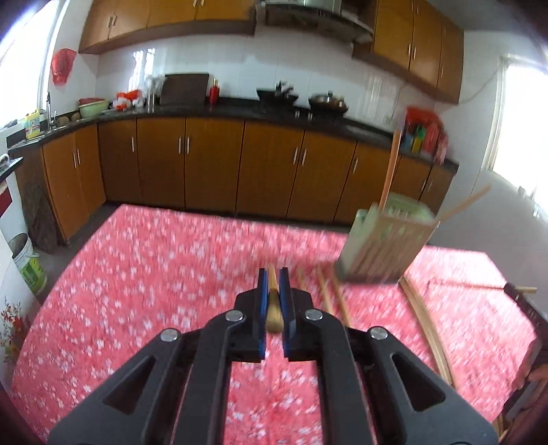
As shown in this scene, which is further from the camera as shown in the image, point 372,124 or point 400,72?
point 372,124

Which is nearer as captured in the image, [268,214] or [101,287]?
[101,287]

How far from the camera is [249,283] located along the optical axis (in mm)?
299

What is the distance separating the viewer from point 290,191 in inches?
58.48

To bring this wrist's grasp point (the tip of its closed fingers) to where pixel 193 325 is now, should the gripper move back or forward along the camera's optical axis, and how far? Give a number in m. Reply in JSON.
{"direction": "forward", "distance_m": 0.092}

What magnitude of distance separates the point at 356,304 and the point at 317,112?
1.49 meters

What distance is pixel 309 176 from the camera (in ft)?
4.68

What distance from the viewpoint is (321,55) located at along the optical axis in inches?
54.41

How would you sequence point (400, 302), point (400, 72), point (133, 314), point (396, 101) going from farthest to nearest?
point (396, 101), point (400, 72), point (400, 302), point (133, 314)

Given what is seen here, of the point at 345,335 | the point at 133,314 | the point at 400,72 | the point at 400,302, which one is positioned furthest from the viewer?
the point at 400,72

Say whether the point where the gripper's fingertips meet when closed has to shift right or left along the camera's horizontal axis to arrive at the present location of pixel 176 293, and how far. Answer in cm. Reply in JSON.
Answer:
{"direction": "left", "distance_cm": 13.3}

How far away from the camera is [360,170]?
1.42m

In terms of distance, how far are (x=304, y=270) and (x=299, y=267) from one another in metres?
0.01

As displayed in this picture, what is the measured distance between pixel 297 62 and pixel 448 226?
6.800 feet

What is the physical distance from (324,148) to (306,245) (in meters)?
1.10

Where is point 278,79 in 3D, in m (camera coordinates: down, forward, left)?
(-1.234, 1.500, -0.048)

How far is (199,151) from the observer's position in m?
1.26

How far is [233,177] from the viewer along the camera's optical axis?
4.567 feet

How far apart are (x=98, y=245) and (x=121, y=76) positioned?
2129 millimetres

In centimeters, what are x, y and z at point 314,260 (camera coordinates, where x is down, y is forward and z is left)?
(6.6, 36.6, -7.3)

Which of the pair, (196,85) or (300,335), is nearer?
(300,335)

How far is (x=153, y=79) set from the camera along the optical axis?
1.28 m

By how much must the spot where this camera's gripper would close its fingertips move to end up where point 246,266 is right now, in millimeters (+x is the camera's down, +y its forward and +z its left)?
(33, 198, 43)

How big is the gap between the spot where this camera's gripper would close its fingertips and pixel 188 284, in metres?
0.19

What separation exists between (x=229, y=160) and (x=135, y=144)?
71.7cm

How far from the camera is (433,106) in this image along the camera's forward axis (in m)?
1.59

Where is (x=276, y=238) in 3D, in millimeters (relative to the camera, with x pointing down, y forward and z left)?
(29, 401, -5)
